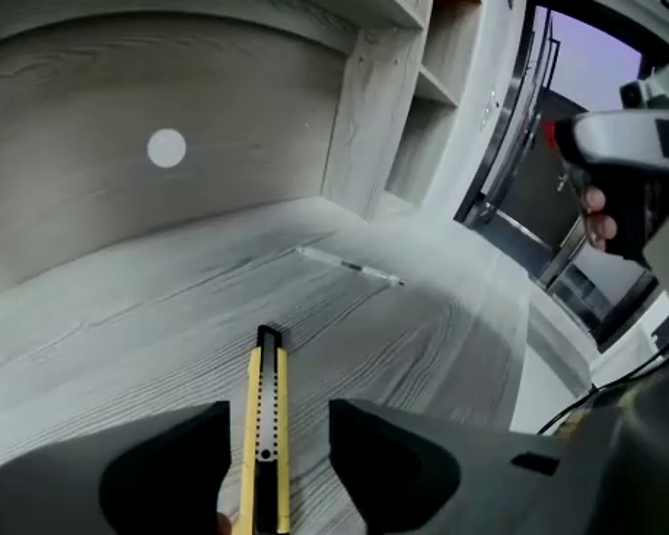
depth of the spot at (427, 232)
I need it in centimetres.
46.6
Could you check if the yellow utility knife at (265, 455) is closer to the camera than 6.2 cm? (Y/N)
N.
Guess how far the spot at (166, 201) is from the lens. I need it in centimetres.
24.4
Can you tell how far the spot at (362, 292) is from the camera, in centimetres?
24.9
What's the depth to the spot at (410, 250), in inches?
14.7
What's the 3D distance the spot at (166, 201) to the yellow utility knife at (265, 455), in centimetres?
31.7
